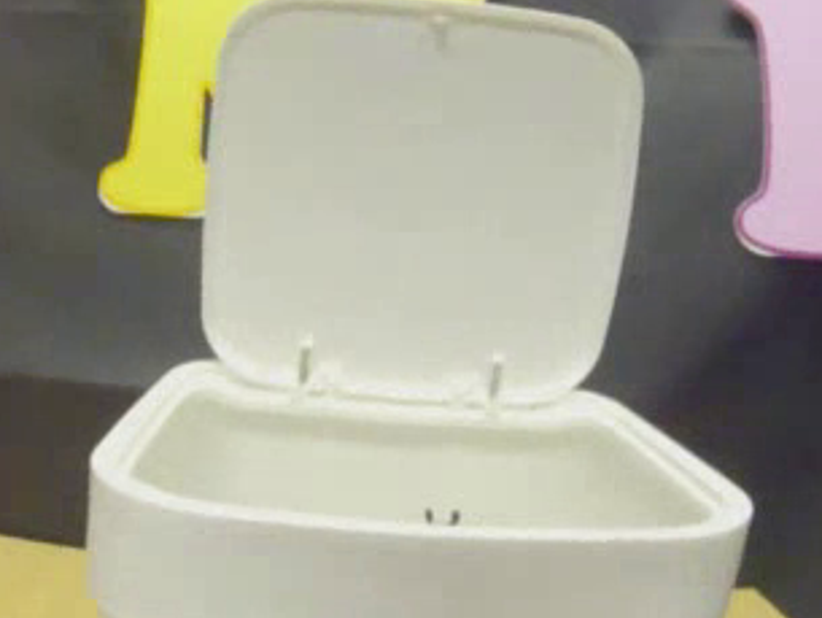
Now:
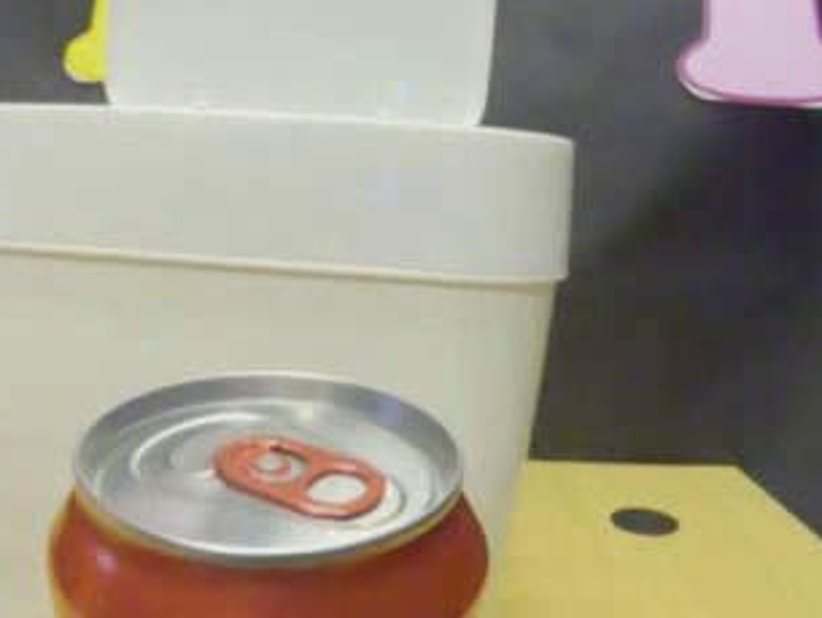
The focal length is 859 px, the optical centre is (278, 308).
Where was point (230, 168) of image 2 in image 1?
[461, 581]
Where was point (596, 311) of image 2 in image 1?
hidden
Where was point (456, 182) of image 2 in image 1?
[669, 580]
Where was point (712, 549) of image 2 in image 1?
out of view
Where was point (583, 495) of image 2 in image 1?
out of view
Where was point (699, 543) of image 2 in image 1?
out of view
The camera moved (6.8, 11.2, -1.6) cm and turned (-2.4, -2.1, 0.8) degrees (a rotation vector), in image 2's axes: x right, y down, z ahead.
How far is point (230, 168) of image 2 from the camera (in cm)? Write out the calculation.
Match in image 1: (461, 581)
Lens distortion: too large to triangulate
Depth by eye ≈ 22.4 cm
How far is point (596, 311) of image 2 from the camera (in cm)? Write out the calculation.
Match in image 1: hidden, so can't triangulate
Depth by eye ≈ 72.0 cm
